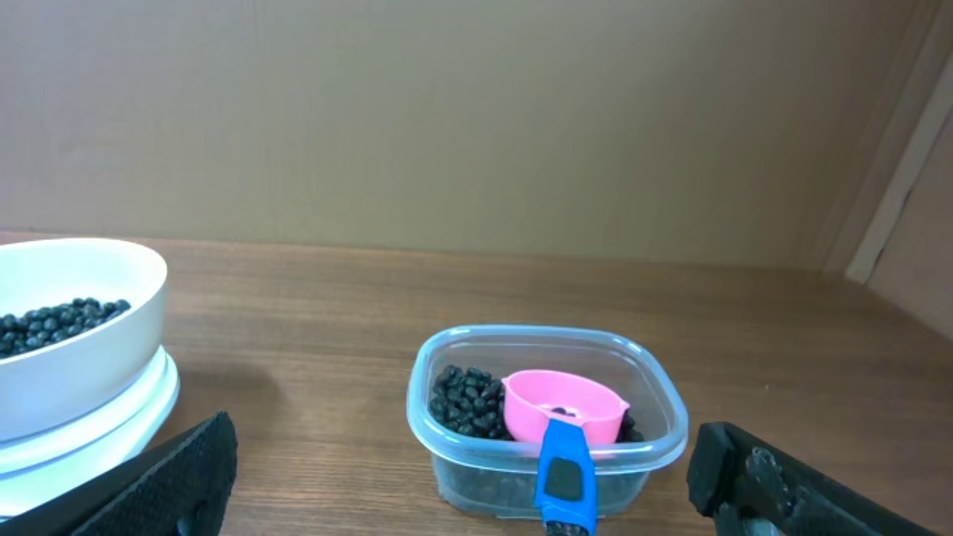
> my fingertips and the bowl seen at (61, 378): how far apart?
270 mm
> Is the gripper to the left of the pink scoop seen at (544, 392) in the image? (Y/N)
Y
> how far do I still have to push forward to be even with the pink scoop seen at (544, 392)
193 mm
